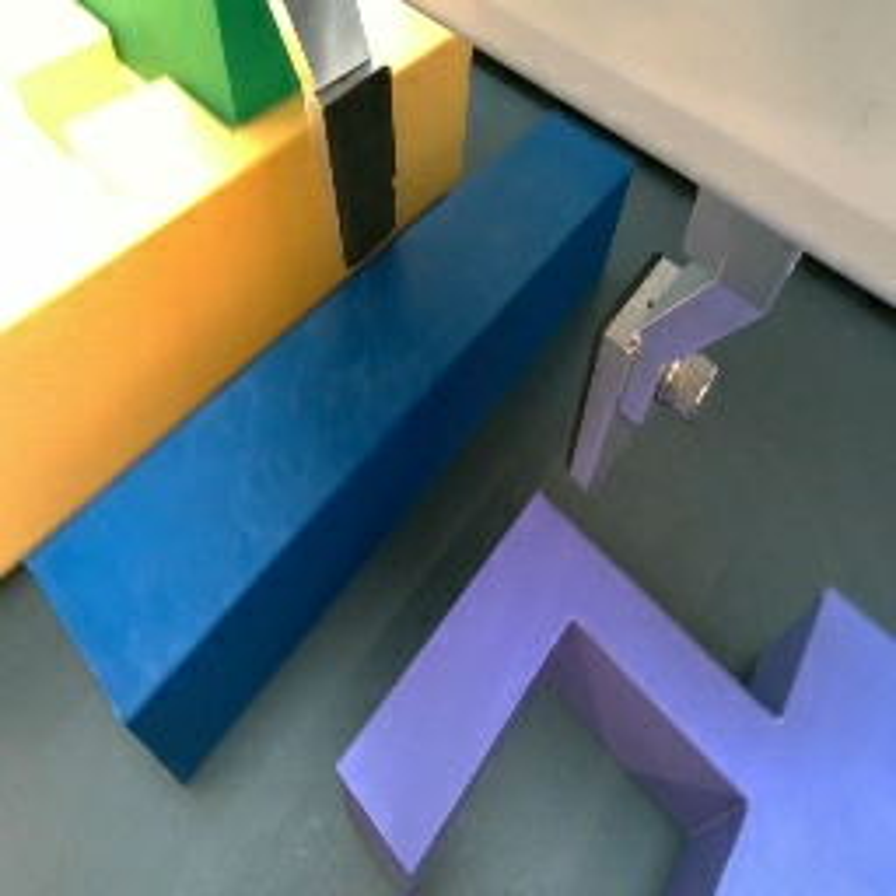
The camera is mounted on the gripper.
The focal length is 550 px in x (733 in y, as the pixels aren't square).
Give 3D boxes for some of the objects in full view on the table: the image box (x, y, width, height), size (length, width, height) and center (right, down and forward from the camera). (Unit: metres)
1. blue rectangular block: [28, 116, 602, 664], [0.195, 0.038, 0.037], [-0.010, -0.017, 0.166] m

